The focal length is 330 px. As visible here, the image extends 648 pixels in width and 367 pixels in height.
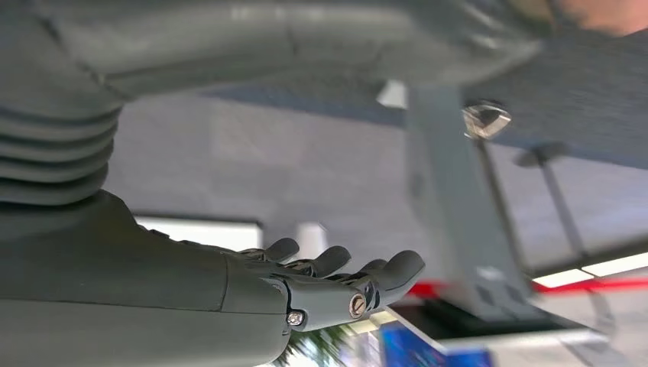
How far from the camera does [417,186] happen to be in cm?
124.1

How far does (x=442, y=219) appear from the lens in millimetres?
1113

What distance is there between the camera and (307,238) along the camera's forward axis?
2.98 metres

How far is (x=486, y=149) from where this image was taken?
1.90 metres
